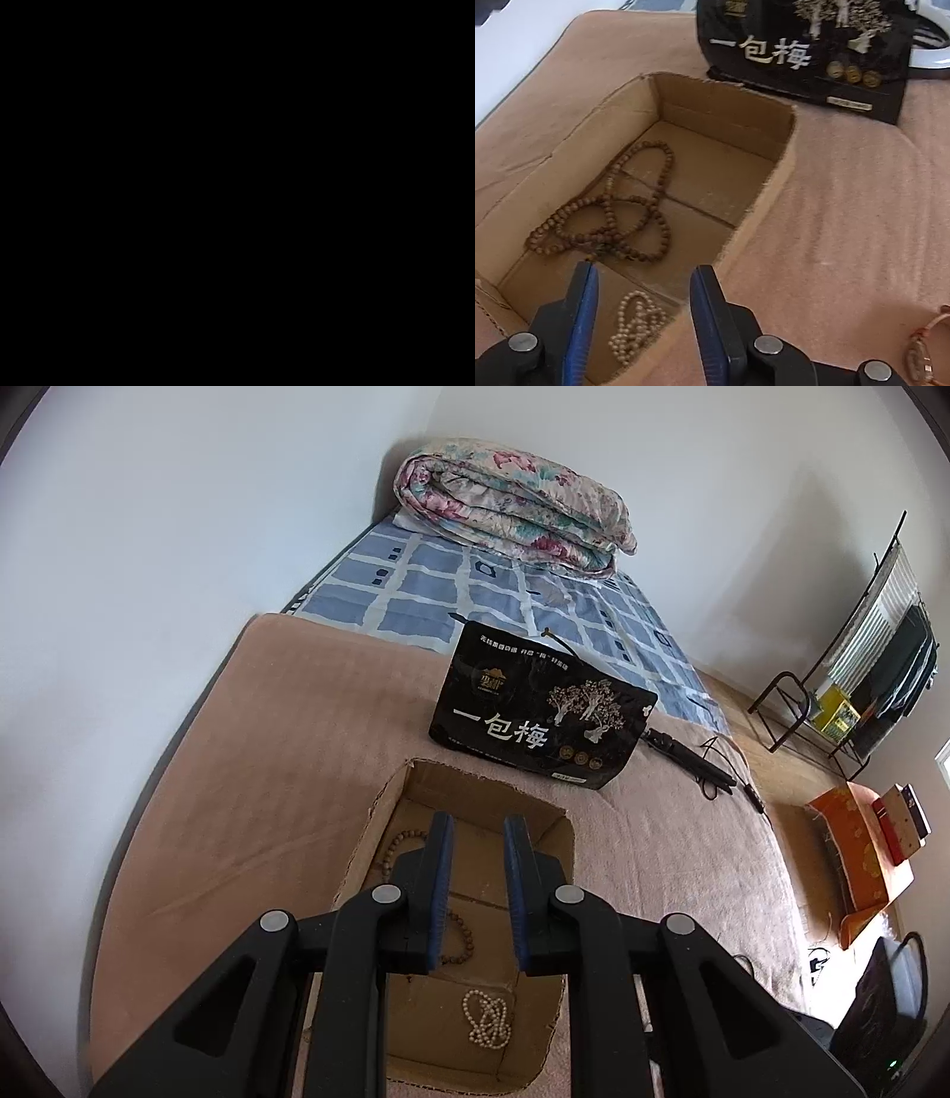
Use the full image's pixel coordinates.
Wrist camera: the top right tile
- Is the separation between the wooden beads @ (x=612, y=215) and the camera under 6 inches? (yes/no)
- no
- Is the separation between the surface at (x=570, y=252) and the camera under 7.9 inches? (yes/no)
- no
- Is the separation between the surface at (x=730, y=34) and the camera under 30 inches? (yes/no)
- yes
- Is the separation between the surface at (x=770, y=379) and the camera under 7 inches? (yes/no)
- yes
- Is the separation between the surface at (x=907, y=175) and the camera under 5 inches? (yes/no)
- no
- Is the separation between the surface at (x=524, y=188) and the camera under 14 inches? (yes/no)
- yes
